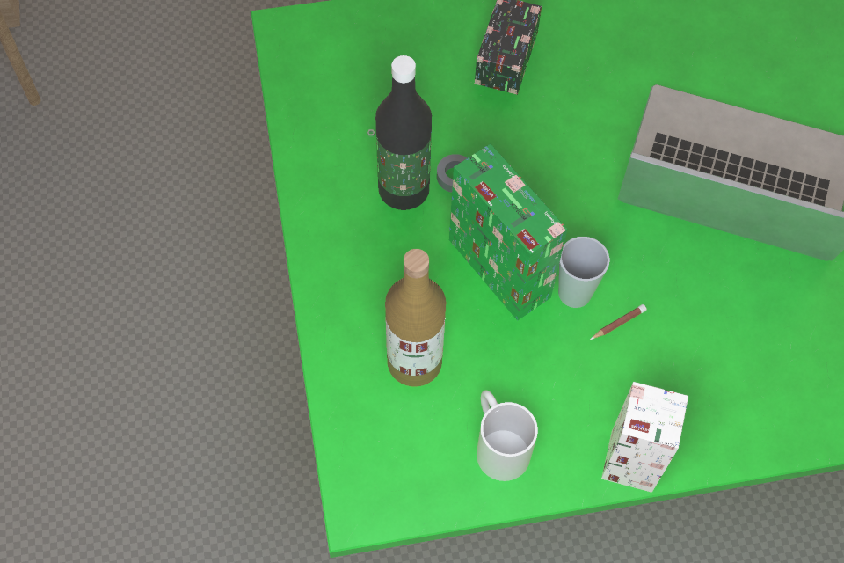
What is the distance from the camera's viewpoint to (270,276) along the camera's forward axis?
2.771m

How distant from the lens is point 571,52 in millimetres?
1951

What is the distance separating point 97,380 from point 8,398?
18.8cm

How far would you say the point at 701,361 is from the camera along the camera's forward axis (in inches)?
67.63

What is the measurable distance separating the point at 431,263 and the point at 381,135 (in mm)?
215

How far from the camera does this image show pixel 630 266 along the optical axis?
1.782 meters

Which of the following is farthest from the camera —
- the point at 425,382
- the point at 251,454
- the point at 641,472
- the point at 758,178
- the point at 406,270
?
the point at 251,454

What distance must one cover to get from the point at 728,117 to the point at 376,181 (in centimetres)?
54.4

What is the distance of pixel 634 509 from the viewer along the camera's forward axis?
254.2 cm

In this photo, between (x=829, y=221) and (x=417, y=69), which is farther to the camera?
(x=417, y=69)

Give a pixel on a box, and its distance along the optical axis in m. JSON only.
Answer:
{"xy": [644, 436], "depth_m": 1.478}

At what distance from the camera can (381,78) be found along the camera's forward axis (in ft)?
6.312

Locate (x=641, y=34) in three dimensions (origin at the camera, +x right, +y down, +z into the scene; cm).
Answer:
(34.8, -39.1, 196.7)

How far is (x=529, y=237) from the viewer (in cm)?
157.2

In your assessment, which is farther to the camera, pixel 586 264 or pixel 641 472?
pixel 586 264

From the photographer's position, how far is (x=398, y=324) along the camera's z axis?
153.0cm

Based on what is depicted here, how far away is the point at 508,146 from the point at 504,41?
159 millimetres

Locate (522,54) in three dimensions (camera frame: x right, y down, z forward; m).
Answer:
(0.151, -0.340, 1.866)
